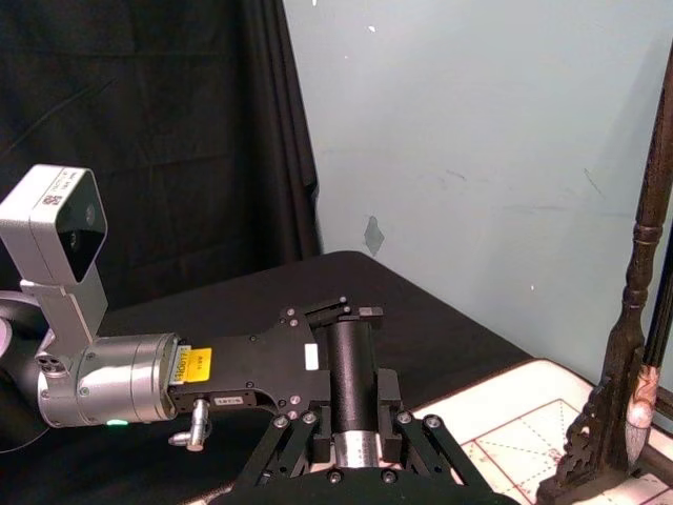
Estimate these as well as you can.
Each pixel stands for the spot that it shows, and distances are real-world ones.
**Please compute the straight-line distance between the spot at <454, 133> and the spot at <167, 88>. Use a full sentence.**
Measured in 3D, the distance from the spot at <454, 133> to the spot at <167, 88> is 58.5 centimeters.

**Out of the spot at <247, 190> and the spot at <454, 133>, which is closer in? Use a full sentence.**
Between the spot at <247, 190> and the spot at <454, 133>, the one that comes first in depth is the spot at <454, 133>.

**What's the z-distance of the spot at <430, 230> from the camera? Use a full sentence.**
From where the picture was taken, the spot at <430, 230> is about 56.8 centimeters away.

**Would you say the spot at <167, 88> or the spot at <338, 342> is farther from the camera? Use a full sentence.**
From the camera's viewpoint, the farther of the spot at <167, 88> and the spot at <338, 342> is the spot at <167, 88>.

**How much distance lies between the spot at <277, 392> and the spot at <338, 342>, point to point? Use a full sentence.**
distance from the spot at <277, 392> to the spot at <338, 342> is roughly 10.9 centimeters

**what's the real distance the spot at <247, 190> to the spot at <343, 41>
Use a full sentence.**
The real-world distance between the spot at <247, 190> and the spot at <343, 41> is approximately 39.1 centimeters.

**Which object lies further away from the lens, the spot at <277, 392> or the spot at <343, 41>? Use a full sentence.**
Of the spot at <277, 392> and the spot at <343, 41>, the one with the larger depth is the spot at <343, 41>.

